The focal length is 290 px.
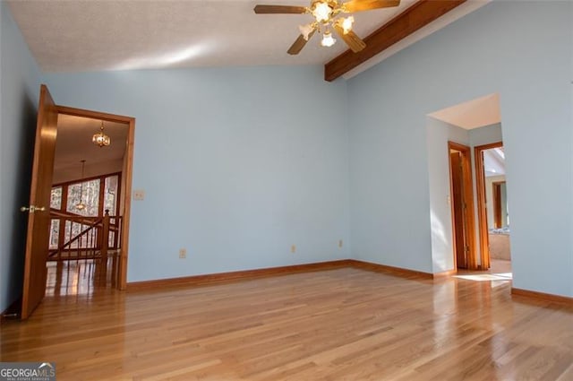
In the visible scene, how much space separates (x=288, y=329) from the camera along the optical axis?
2.18m

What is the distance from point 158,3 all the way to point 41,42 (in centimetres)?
114

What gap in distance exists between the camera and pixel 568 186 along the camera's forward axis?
277 cm

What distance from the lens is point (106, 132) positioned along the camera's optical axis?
574cm

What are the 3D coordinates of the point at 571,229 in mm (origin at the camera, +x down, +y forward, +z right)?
(359, 2742, 2660)

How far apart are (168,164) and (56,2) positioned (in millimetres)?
1841

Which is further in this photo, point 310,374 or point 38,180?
point 38,180

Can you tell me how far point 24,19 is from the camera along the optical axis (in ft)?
7.47

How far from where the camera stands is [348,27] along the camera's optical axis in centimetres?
262

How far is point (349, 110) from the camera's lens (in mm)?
5328

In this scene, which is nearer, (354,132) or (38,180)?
(38,180)

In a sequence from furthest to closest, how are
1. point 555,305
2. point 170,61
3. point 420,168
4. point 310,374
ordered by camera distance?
1. point 420,168
2. point 170,61
3. point 555,305
4. point 310,374

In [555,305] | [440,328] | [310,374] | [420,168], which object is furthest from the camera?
[420,168]

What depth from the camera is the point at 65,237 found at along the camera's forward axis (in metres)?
7.93

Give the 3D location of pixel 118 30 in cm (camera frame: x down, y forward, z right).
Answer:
(-142, 262, -150)

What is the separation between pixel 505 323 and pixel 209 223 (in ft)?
10.4

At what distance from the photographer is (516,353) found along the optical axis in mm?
1780

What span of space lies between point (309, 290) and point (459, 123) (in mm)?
3341

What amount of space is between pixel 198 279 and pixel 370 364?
2.56 metres

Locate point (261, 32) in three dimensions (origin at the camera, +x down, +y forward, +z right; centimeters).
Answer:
(-179, 334, -28)

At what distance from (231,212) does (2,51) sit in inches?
103

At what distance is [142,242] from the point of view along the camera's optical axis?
3.41 m
